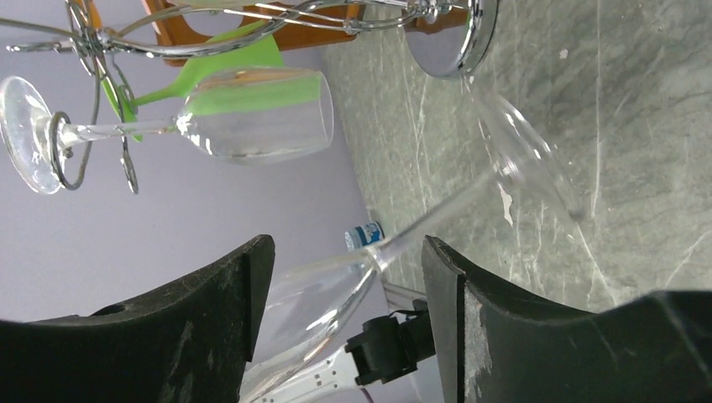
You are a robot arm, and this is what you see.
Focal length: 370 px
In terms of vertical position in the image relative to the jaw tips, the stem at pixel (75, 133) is further up.
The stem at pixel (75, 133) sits 19.1 cm from the gripper's fingertips.
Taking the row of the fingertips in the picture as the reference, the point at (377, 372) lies below it.
